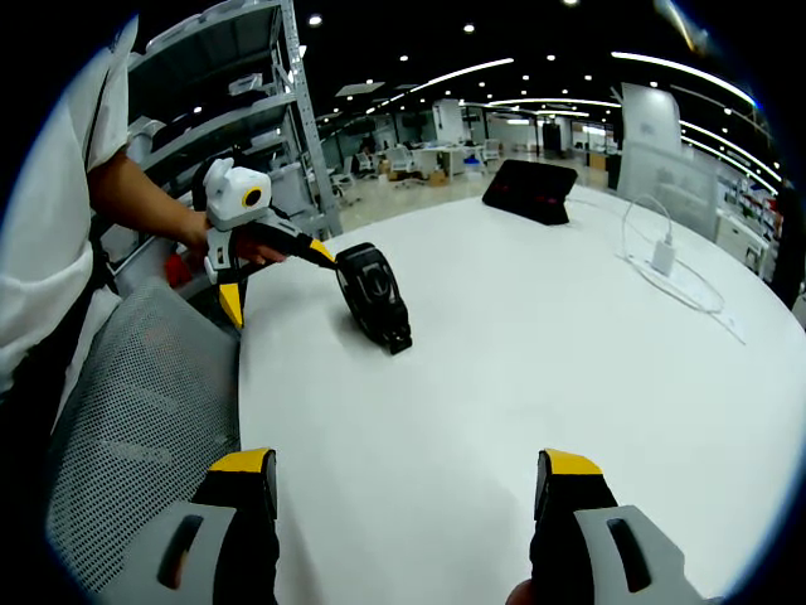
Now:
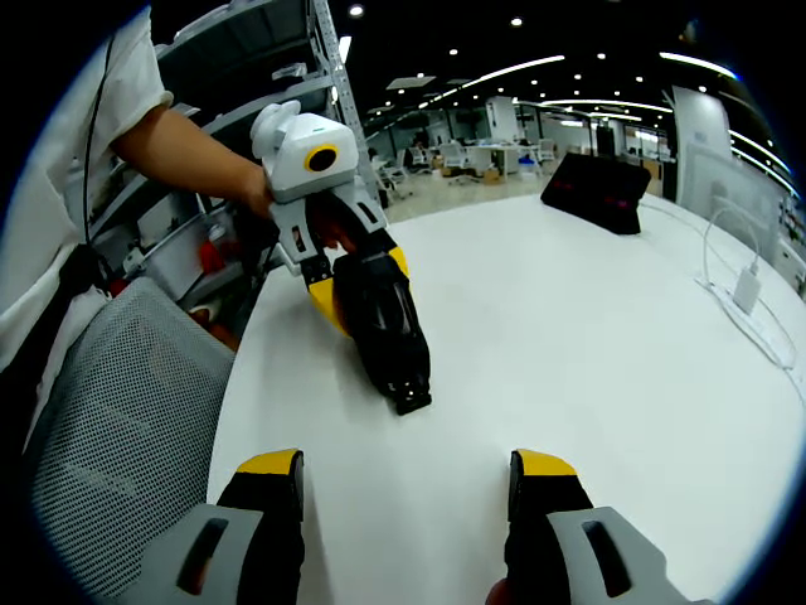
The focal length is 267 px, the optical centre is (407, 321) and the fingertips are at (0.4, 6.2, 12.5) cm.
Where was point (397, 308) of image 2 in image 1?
[387, 279]
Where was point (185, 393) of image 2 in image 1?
[203, 373]
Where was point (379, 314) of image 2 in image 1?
[377, 285]
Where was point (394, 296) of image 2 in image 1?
[384, 272]
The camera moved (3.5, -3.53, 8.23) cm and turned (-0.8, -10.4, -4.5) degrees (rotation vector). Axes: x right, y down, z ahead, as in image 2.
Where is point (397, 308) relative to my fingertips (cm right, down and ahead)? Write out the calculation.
Same point in image 1: (387, 279)
Lens distortion: small
Corrected for the turn = (387, 279) rotated by (0.8, 10.4, 4.5) degrees = (439, 275)
Shift in x = 439 - 397 = 42 px
Pixels from centre = 439 - 407 = 32 px
Depth = (focal length × move right - pixels from centre × move ahead) / shift = (267 × 3.5 - 32 × 8.23) / 42 = (934.5 - 263.36) / 42 = 671.14 / 42 = 16.0 cm
Right of the camera = (x - centre x) × depth / focal length = (397 - 407) × 16.0 / 267 = -0.6 cm
Down from the camera = (y - centre y) × depth / focal length = (308 - 321) × 16.0 / 267 = -0.8 cm
From the fingertips = (right, down, depth) - fingertips = (-0.6, -0.8, 16.0) - (0.4, 6.2, 12.5) = (-1.0, -7.0, 3.5) cm
Would closing now pinch that exact spot? no
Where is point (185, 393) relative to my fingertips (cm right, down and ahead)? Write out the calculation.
Same point in image 1: (203, 373)
Lens distortion: too large to triangulate
Estimated depth ≈ 19.4 cm
Right of the camera ≈ -22.6 cm
Down from the camera ≈ 7.4 cm
From the fingertips = (right, down, depth) - fingertips = (-22.6, 7.4, 19.4) - (0.4, 6.2, 12.5) = (-23.0, 1.2, 6.9) cm
Would closing now pinch that exact spot? no
